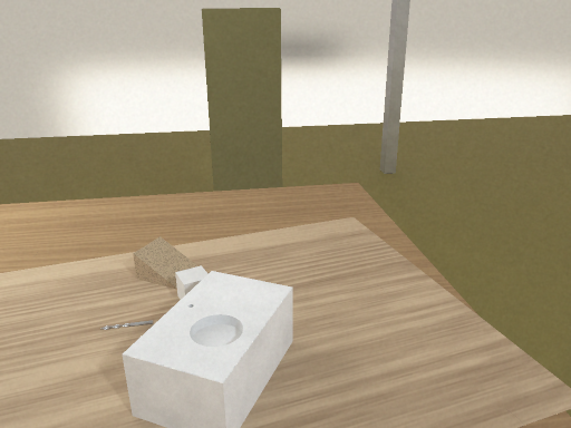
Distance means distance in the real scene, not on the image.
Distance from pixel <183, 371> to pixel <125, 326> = 0.175m
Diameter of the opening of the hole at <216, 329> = 0.043m
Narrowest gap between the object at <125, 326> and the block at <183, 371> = 0.058m
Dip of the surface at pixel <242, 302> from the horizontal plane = 0°
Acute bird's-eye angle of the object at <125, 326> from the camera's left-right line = 12°
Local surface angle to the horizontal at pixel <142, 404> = 90°
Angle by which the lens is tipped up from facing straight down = 67°
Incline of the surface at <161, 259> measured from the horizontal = 29°
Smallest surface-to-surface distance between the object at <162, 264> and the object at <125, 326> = 0.065m
